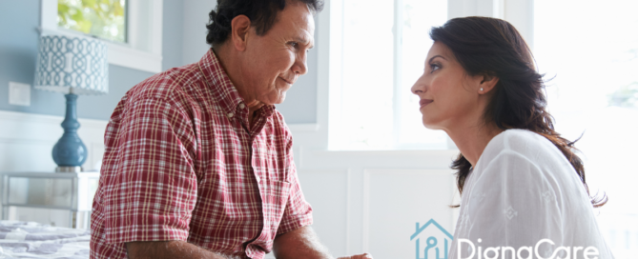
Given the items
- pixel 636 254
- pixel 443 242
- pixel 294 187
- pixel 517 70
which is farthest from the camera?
pixel 443 242

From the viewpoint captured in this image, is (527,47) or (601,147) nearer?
(527,47)

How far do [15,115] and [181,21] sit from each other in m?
1.57

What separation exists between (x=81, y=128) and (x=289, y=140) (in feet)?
6.80

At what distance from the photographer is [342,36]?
3.38 meters

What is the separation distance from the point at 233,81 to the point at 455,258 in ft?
2.27

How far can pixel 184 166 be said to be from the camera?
3.15 ft

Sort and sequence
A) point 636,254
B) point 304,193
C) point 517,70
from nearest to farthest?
point 517,70 < point 636,254 < point 304,193

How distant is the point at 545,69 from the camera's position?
2773 millimetres

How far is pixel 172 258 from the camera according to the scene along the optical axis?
91cm

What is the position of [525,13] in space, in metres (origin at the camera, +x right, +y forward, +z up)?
(1.18, 2.74, 0.66)

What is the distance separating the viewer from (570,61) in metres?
2.67

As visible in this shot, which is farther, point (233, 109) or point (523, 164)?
point (233, 109)

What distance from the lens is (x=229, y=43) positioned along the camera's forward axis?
49.1 inches

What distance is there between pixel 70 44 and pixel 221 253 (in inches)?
76.8

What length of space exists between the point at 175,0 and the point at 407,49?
6.11ft

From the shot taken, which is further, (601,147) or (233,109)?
(601,147)

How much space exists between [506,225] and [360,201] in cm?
237

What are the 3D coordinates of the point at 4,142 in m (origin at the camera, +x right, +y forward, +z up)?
(-1.66, 2.54, -0.07)

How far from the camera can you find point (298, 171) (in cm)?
333

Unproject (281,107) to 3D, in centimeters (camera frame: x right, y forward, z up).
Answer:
(-26, 342, 16)

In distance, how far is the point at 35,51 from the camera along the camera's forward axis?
272 cm

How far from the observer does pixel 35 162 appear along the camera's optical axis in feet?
8.88
